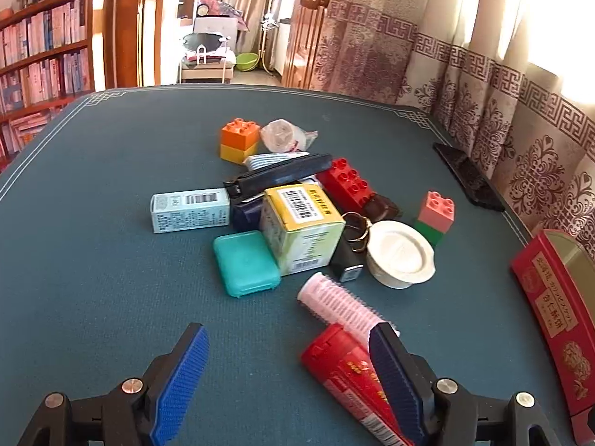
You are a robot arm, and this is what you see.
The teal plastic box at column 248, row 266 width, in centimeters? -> Close to 4.0 centimeters.
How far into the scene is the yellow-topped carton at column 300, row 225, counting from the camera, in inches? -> 7.3 inches from the camera.
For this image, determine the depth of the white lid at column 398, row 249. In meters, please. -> Maybe 0.235 meters.
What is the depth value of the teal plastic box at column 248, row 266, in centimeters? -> Its depth is about 20.4 centimeters.
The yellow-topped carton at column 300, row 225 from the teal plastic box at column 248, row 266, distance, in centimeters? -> 4.8 centimeters
